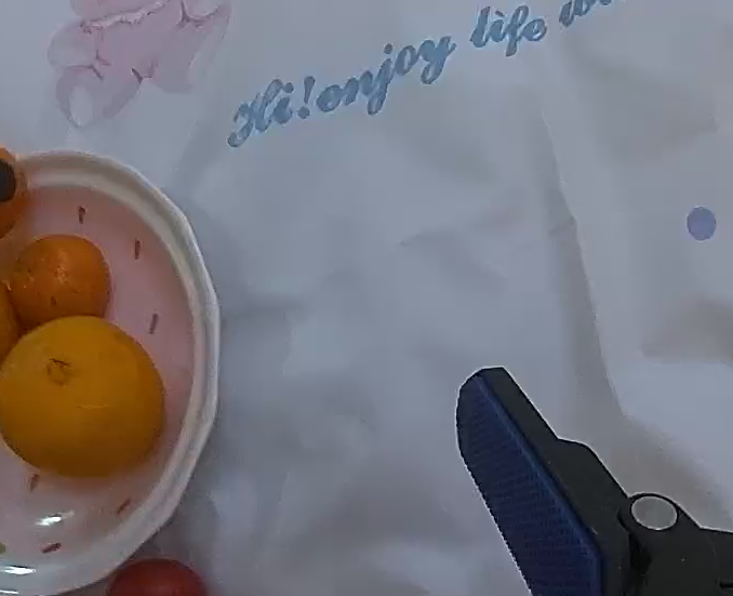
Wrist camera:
Can you tell how far point <671, 355> is from the camera?
19.4 centimetres
How far is point <155, 56> from where the picture was taken?
28.4 centimetres
Compute the norm of the vector from point <155, 56> to point <721, 344>.
26.4 centimetres
Say the depth of point <20, 376>.
20.8 centimetres
what is distance between point <20, 376> and point <325, 489>
11.2 centimetres
How far apart are point <687, 497> and point <671, 355> in real space, point to point?
4.4 centimetres
I need to know which is nearer the camera, point <158, 35> or point <325, 489>.
Point <325, 489>
What depth would a depth sensor at the camera report for point <721, 344>?
18.8 centimetres
